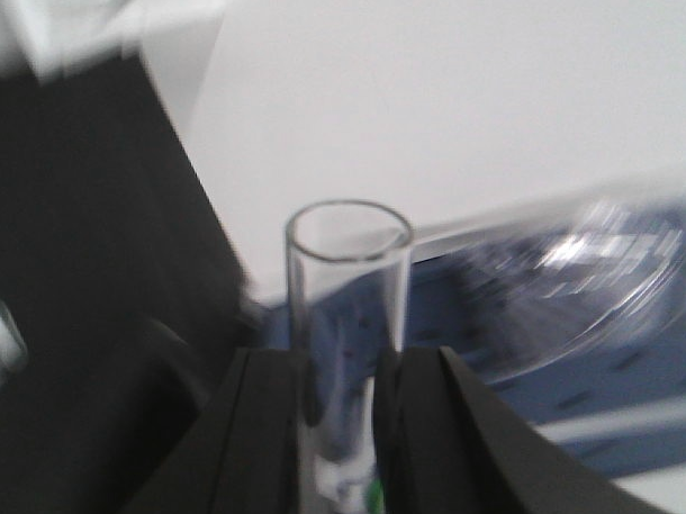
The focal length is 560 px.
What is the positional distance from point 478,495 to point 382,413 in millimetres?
27

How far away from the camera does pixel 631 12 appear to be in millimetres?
554

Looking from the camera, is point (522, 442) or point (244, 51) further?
point (244, 51)

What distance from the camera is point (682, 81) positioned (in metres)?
0.582

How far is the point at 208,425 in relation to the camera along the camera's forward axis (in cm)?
8.1

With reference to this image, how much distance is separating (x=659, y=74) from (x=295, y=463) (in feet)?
2.099

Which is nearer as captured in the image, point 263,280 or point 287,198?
point 287,198

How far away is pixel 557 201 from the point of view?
630 mm

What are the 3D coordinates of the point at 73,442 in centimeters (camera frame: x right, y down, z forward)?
(-21.0, 14.5, 44.2)

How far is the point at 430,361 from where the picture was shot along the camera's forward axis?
0.325 ft

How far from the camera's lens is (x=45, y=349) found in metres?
0.370

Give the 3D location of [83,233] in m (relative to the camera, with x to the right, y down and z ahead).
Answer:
(-0.201, -0.018, 0.434)

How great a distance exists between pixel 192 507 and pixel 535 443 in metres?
0.043

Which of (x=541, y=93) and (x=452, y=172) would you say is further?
(x=452, y=172)

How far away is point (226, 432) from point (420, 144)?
588 millimetres

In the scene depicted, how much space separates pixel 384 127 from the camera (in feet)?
2.074

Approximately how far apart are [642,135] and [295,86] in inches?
15.13

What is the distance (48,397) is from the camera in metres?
0.362

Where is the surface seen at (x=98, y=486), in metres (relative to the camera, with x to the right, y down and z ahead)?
(-0.192, 0.180, 0.446)

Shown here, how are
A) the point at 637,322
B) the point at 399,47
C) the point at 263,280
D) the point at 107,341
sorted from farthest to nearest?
the point at 263,280, the point at 637,322, the point at 399,47, the point at 107,341

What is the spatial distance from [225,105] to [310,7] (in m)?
0.147

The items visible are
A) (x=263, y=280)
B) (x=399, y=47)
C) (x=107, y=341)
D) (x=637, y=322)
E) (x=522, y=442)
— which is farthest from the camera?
(x=263, y=280)

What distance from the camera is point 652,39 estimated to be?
0.565 metres
